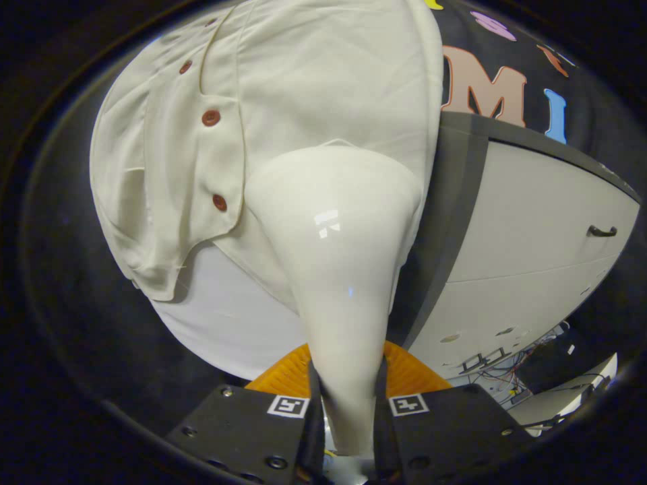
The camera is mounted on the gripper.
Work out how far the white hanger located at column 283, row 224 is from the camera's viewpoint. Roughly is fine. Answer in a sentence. I can't find the white hanger in this picture.
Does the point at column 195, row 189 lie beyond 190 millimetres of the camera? No
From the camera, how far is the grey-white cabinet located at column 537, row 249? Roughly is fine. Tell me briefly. Maybe 127 millimetres.
